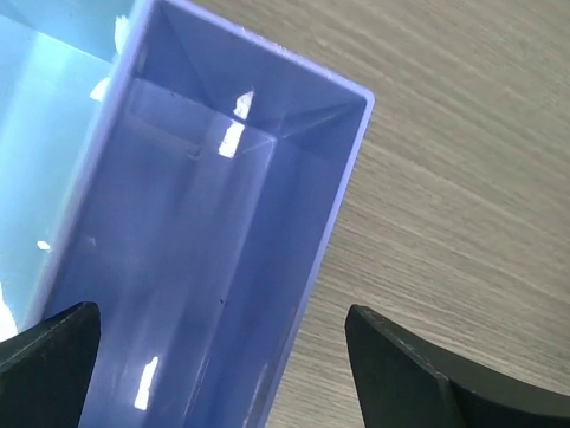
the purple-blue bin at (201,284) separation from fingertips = 0.05 m
